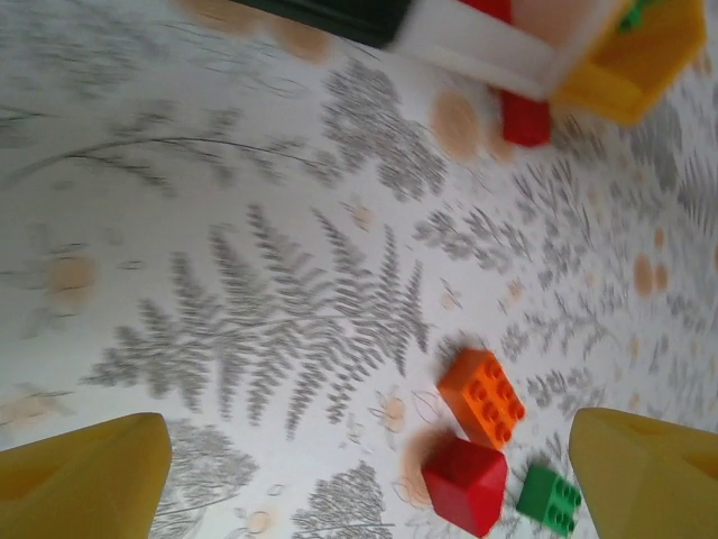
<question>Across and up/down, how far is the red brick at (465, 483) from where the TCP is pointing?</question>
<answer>right by 4.8 centimeters, down by 11.5 centimeters</answer>
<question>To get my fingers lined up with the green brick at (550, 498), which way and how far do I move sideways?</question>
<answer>right by 11.3 centimeters</answer>
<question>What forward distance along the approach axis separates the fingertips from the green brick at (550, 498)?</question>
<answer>11.0 centimeters</answer>
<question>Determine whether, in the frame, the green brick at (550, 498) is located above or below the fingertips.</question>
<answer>below</answer>
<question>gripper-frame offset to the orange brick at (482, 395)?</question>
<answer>right by 6.1 centimeters, down by 8.9 centimeters, forward by 11.0 centimeters</answer>
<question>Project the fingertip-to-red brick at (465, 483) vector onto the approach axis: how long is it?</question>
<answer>7.6 centimeters</answer>
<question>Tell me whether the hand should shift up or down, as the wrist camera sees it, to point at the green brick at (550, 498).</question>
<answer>down</answer>
